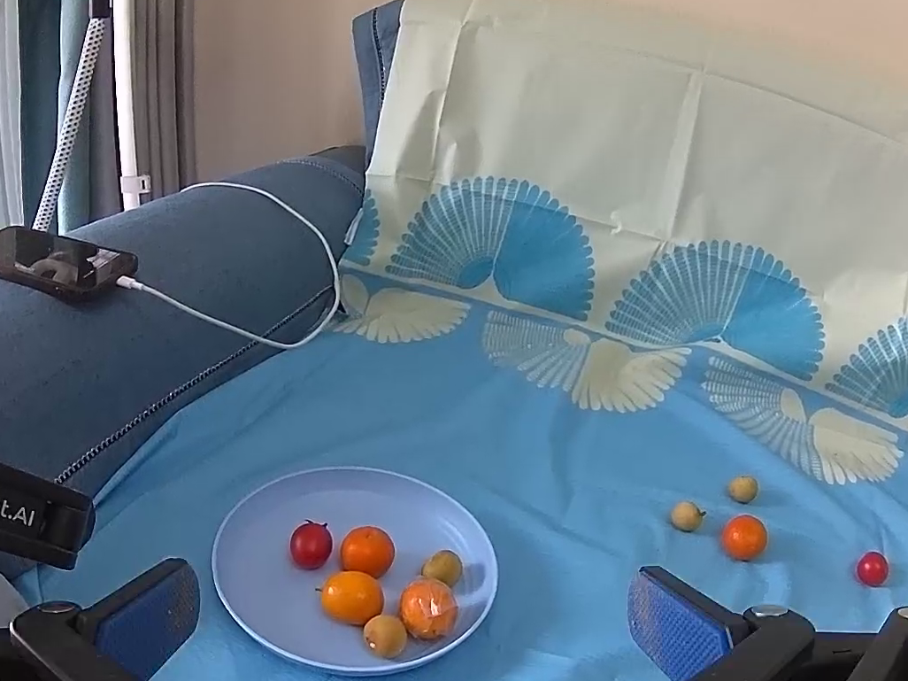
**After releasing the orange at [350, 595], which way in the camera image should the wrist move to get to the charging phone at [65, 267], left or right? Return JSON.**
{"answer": "left"}

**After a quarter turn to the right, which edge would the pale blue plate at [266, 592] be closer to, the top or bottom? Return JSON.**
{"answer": "top"}

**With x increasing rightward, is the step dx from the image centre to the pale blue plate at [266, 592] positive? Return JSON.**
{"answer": "no"}

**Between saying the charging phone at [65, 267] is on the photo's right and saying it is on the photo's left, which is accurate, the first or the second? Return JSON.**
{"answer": "the second"}

